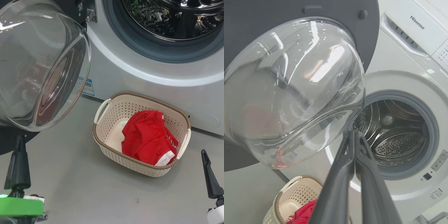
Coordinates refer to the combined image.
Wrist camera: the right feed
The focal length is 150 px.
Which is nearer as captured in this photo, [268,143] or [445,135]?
[268,143]

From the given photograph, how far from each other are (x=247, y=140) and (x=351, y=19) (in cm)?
21.9

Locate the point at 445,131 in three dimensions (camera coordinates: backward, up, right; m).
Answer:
(-0.435, -0.059, 0.339)

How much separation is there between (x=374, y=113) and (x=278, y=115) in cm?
72.1

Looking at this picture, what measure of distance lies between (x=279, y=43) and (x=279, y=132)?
0.104 metres

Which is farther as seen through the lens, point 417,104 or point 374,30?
point 417,104

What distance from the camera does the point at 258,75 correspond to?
173 mm

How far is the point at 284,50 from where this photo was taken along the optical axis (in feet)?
0.556

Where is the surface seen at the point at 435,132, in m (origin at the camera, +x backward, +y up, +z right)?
(-0.446, -0.065, 0.315)

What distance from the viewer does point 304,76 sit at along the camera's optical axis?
0.179 m

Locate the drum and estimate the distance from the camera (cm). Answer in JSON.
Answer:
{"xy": [397, 137], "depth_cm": 79.1}

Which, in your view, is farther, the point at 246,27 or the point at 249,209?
the point at 249,209

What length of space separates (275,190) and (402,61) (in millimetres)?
649

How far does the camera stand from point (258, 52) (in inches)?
6.55

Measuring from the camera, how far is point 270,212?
0.419 m

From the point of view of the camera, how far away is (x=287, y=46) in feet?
0.558

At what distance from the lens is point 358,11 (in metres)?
0.225

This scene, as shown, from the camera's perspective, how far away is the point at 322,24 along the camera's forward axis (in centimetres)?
18.9
